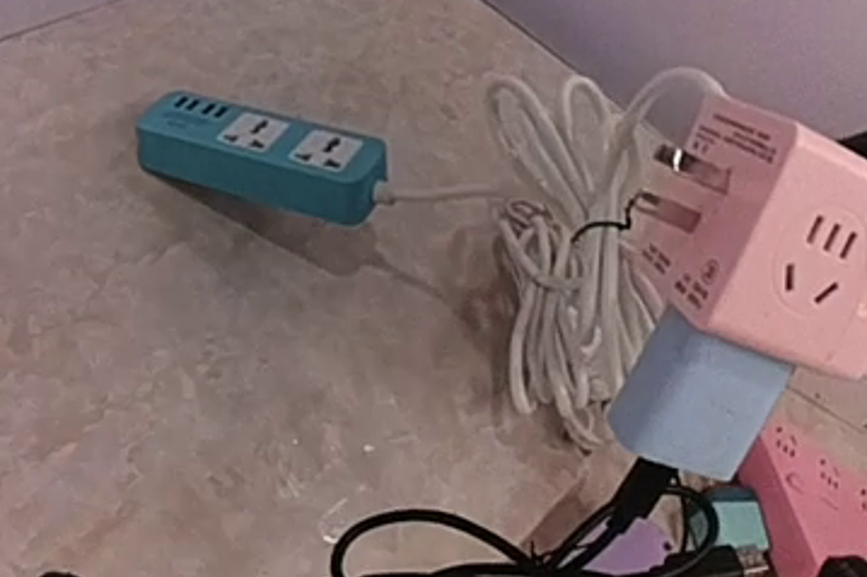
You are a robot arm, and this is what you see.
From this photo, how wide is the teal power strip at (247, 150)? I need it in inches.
roughly 2.1 in
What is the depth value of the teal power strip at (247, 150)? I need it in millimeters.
490 mm or so.
